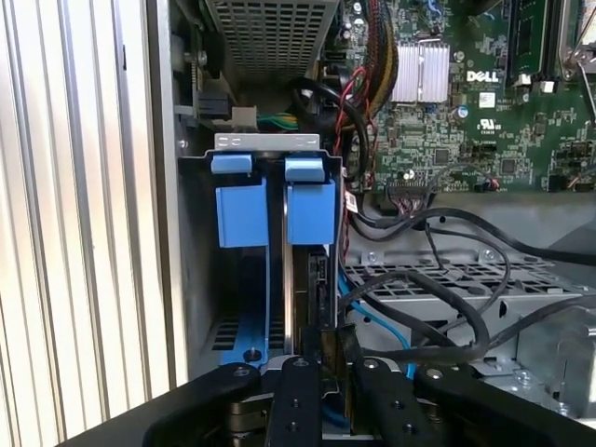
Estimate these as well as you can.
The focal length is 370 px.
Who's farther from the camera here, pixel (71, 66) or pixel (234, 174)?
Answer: Pixel (71, 66)
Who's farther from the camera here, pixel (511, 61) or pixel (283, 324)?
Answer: Pixel (511, 61)
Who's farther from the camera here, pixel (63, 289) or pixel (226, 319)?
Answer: Pixel (63, 289)
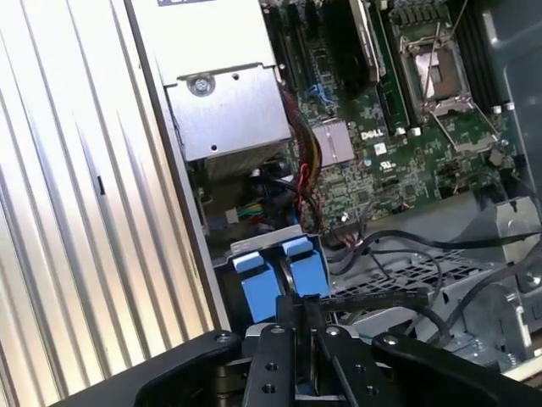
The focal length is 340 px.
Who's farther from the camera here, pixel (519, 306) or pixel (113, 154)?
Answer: Pixel (113, 154)
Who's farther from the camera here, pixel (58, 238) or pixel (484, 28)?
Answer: Pixel (484, 28)
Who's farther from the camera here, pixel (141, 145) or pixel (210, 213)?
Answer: Pixel (141, 145)
